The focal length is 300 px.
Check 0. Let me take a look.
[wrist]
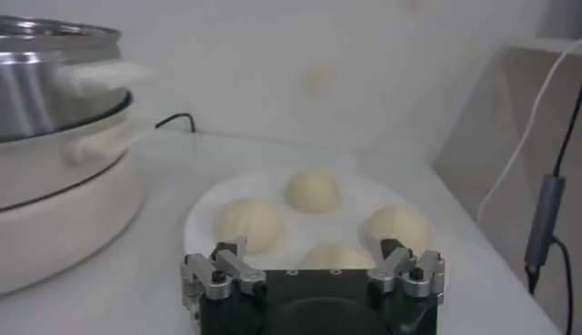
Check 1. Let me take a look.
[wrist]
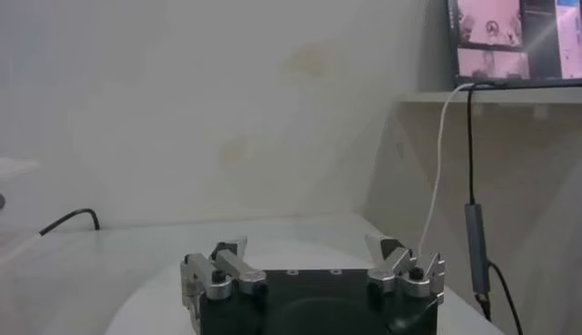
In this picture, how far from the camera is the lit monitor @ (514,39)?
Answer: 64.9 centimetres
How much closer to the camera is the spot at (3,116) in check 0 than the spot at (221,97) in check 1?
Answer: 33.9 centimetres
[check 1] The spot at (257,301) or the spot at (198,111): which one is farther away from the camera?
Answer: the spot at (198,111)
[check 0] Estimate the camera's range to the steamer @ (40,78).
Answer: 23.3 centimetres
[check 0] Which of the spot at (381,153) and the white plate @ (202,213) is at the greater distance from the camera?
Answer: the spot at (381,153)
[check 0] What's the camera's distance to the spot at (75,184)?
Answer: 28.4 centimetres
